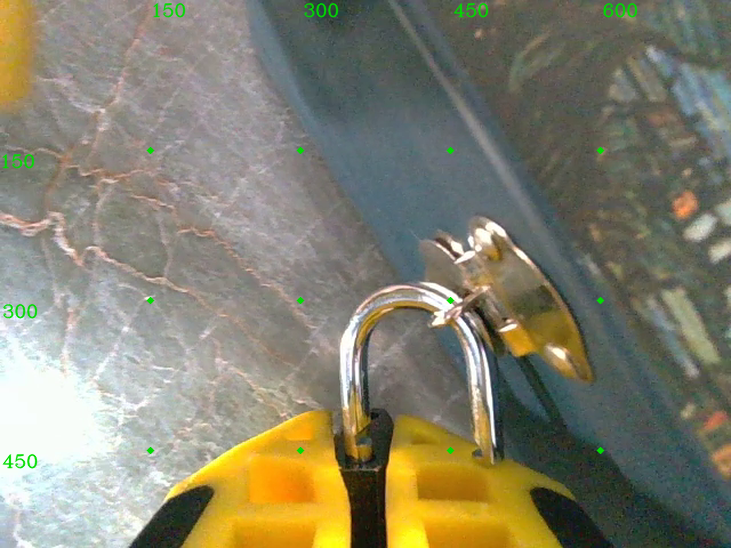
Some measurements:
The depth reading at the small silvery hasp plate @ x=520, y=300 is 0.055 m.
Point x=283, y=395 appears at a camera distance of 0.112 m.
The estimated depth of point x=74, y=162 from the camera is 0.109 m.
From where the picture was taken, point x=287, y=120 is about 0.117 m away.
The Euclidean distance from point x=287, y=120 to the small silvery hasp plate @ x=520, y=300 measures 0.085 m.
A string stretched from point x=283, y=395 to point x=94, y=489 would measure 0.049 m.
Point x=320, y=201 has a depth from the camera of 0.117 m.
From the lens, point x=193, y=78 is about 0.114 m away.
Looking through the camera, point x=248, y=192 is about 0.114 m away.
